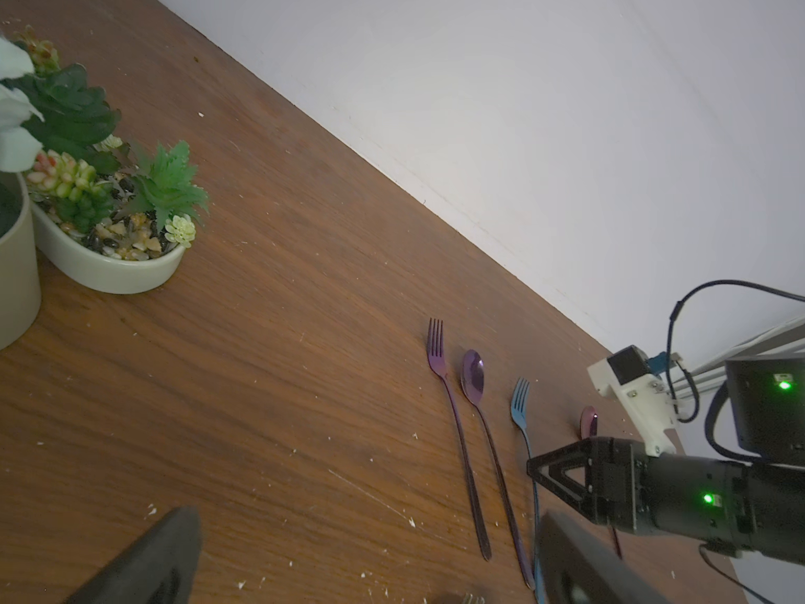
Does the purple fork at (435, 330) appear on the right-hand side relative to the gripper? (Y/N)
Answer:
Y.
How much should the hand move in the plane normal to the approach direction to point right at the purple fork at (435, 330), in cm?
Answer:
It's 9.1 cm to the right and 13.4 cm down.
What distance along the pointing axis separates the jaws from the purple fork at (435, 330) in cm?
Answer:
Roughly 32.6 cm ahead of the tips.
